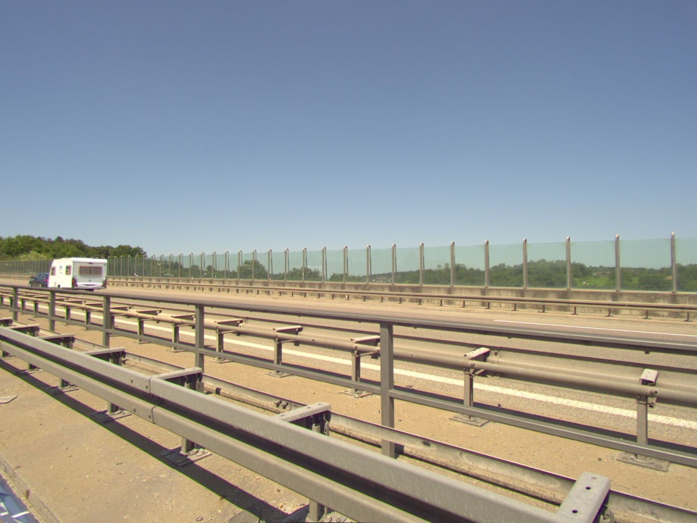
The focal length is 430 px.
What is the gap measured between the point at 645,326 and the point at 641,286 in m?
3.88

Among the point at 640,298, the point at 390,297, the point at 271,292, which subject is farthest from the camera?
the point at 271,292

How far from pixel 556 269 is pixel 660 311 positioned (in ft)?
14.9

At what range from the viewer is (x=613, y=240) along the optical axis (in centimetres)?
2033

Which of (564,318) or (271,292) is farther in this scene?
(271,292)

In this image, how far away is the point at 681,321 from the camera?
1755 centimetres

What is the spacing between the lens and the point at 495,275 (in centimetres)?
2361

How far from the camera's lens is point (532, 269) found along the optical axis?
22.3 m

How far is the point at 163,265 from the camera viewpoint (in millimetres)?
46522

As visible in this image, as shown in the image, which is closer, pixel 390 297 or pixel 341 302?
pixel 390 297

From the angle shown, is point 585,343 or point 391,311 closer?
point 585,343

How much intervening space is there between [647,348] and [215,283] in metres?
35.1

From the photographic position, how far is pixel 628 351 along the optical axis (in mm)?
9682

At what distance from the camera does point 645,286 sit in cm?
1949

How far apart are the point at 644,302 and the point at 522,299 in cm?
482

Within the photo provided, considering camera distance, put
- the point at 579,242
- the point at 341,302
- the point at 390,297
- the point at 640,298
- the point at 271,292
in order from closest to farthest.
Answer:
1. the point at 640,298
2. the point at 579,242
3. the point at 390,297
4. the point at 341,302
5. the point at 271,292

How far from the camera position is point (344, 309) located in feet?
74.6

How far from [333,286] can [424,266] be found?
7.08 m

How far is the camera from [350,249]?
99.2 ft

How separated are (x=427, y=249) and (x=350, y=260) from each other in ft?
19.7

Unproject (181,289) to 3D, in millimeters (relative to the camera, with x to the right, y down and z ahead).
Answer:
(-16392, 2672, 41780)

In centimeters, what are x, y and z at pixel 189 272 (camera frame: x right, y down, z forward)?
(-1570, 104, 4228)

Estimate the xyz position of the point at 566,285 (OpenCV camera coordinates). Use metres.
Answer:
(10.45, 1.11, 21.38)
